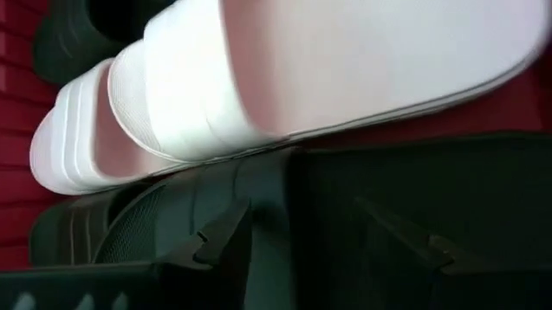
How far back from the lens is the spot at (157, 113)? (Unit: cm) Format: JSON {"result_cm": 16.8}
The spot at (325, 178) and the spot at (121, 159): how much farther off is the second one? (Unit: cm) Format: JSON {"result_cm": 6.8}
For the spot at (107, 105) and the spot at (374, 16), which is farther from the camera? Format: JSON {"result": "spot at (107, 105)"}
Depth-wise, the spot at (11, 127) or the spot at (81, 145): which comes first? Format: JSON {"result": "spot at (81, 145)"}
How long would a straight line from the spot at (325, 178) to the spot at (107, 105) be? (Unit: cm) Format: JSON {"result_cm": 16.9}
